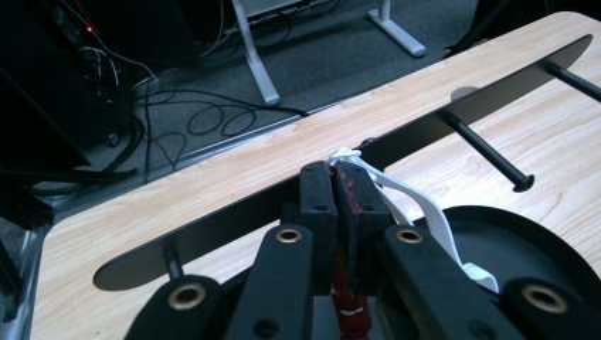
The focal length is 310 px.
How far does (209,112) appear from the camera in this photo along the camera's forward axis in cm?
146.4

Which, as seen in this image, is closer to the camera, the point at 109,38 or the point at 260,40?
the point at 109,38

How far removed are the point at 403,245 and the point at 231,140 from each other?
131.2 centimetres

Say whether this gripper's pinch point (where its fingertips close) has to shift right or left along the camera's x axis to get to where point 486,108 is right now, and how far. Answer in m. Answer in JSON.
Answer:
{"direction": "right", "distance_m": 0.081}

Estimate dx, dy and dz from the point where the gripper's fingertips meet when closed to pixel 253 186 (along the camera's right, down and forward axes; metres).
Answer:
(-0.066, 0.011, 0.250)

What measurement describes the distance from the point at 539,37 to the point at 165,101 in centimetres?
154.0

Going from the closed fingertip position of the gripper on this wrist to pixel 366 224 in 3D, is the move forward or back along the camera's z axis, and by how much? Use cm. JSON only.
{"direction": "back", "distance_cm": 3.7}

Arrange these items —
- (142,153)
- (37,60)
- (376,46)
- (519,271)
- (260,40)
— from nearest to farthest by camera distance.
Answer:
(519,271) → (37,60) → (142,153) → (376,46) → (260,40)

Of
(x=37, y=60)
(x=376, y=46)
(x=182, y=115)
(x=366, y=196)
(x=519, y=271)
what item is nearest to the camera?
(x=366, y=196)

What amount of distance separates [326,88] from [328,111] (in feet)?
3.571

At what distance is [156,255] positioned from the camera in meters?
0.099

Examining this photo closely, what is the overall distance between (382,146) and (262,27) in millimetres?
1992

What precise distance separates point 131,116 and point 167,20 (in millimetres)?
491

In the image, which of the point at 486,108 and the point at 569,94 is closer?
the point at 486,108

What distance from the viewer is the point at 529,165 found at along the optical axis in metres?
0.325

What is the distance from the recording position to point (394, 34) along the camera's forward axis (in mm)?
1592

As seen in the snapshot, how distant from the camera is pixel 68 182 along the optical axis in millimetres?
1135

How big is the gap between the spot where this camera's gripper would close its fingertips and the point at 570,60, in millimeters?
152

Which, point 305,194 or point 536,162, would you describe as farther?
point 536,162

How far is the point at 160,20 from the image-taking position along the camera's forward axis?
1.308 meters

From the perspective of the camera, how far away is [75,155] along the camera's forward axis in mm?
1184

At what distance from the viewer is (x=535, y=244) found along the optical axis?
0.881 feet

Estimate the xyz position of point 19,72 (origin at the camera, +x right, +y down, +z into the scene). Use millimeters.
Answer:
(-947, -328, 1028)

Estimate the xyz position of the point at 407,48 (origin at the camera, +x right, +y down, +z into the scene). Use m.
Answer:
(0.532, -0.607, 1.528)

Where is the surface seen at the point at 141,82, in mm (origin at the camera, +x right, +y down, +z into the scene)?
(-870, -477, 1666)

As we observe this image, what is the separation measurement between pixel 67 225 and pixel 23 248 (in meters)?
1.060

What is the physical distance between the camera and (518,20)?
48.86 inches
